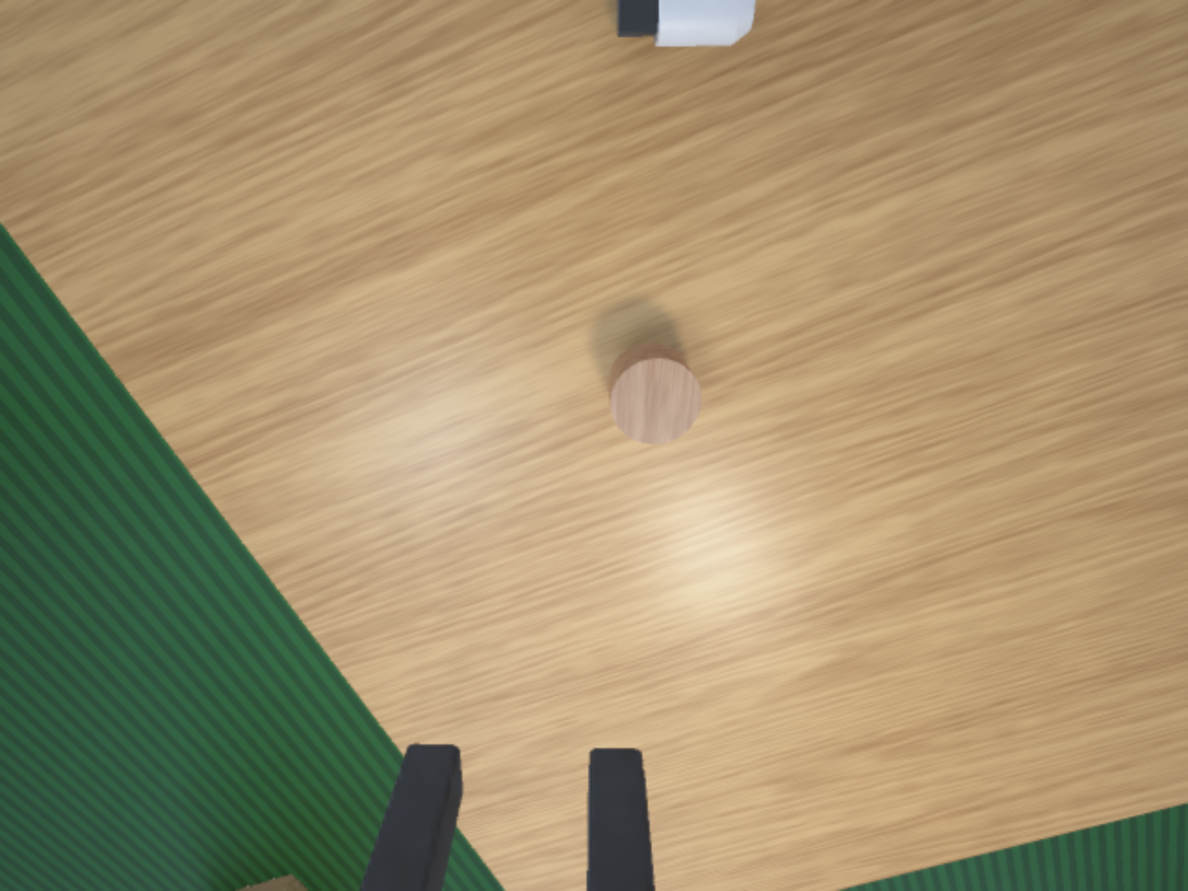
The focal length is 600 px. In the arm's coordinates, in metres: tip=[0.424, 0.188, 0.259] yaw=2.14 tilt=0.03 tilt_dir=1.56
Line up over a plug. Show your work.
Plug: pixel (685, 21)
Spot straight below the gripper: (557, 411)
Offset right in the image ~ 0.043 m
Offset up in the image ~ 0.149 m
Image right, in the arm's axes = (cos(yaw), sin(yaw)) = (cos(2.14), sin(2.14)) = (-0.539, 0.842)
Image up, in the arm's axes = (-sin(yaw), cos(yaw)) = (-0.842, -0.539)
Move = offset right * image right + offset up * image up = 0.043 * (-0.539, 0.842) + 0.149 * (-0.842, -0.539) = (-0.149, -0.044) m
Target = tip + move = (0.424, 0.188) + (-0.149, -0.044) = (0.275, 0.144) m
Distance to move = sqrt((-0.149)**2 + (-0.044)**2) = 0.155 m
Lined up before moving (within 0.02 m)? 0.155 >= 0.02, so no
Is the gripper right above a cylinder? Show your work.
Cylinder: pixel (654, 394)
Spot straight below the gripper: (557, 411)
Offset right in the image ~ 0.041 m
Offset up in the image ~ 0.018 m
Image right, in the arm's axes = (cos(yaw), sin(yaw)) = (cos(2.14), sin(2.14)) = (-0.539, 0.842)
Image up, in the arm's axes = (-sin(yaw), cos(yaw)) = (-0.842, -0.539)
Move = offset right * image right + offset up * image up = 0.041 * (-0.539, 0.842) + 0.018 * (-0.842, -0.539) = (-0.037, 0.025) m
Target = tip + move = (0.424, 0.188) + (-0.037, 0.025) = (0.387, 0.213) m
Distance to move = sqrt((-0.037)**2 + 0.025**2) = 0.045 m
Lined up (within 0.02 m)? 0.045 >= 0.02, so no
